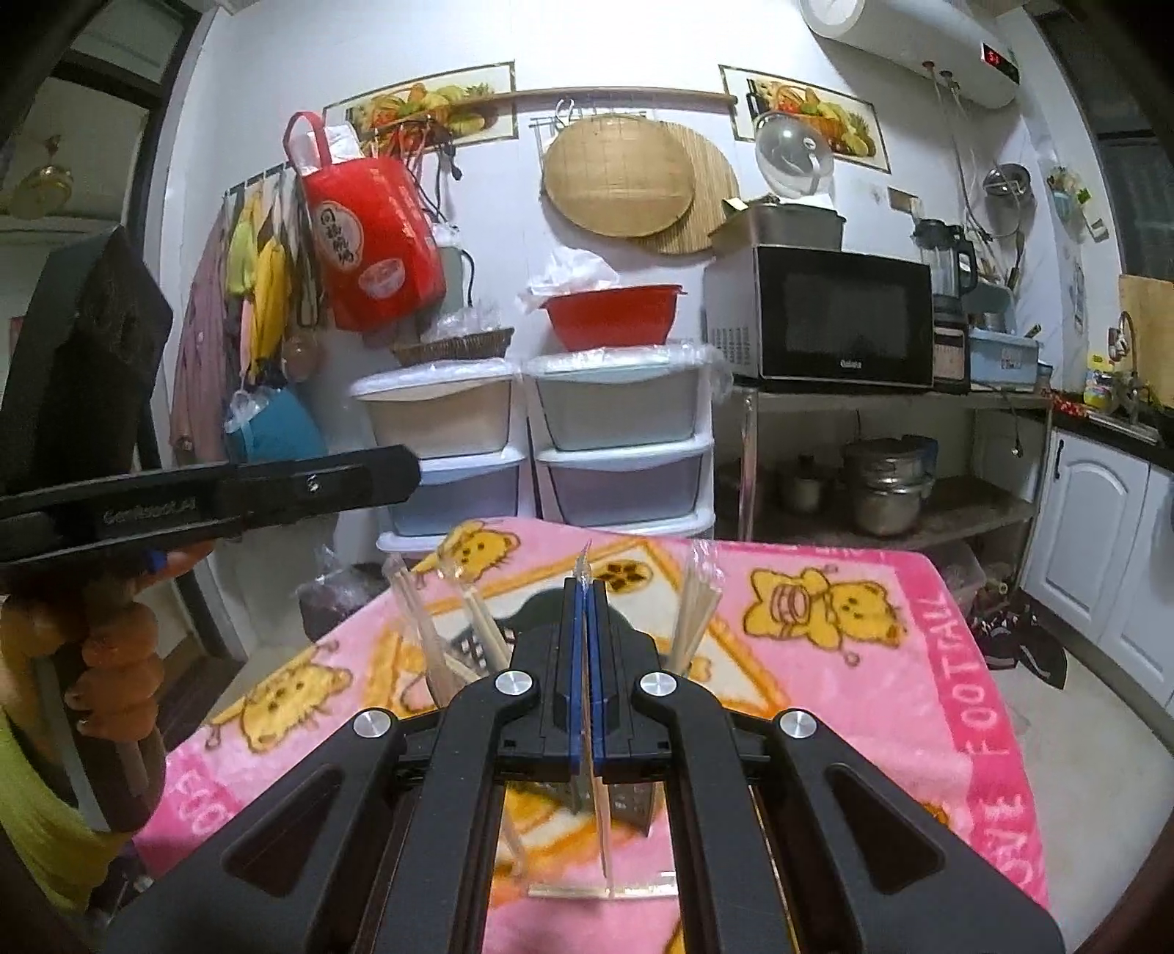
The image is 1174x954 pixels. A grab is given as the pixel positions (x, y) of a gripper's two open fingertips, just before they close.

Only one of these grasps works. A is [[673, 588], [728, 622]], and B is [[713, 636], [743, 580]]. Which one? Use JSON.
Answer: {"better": "A", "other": "slips"}

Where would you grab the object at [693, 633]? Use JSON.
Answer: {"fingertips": [[670, 593], [717, 622]]}

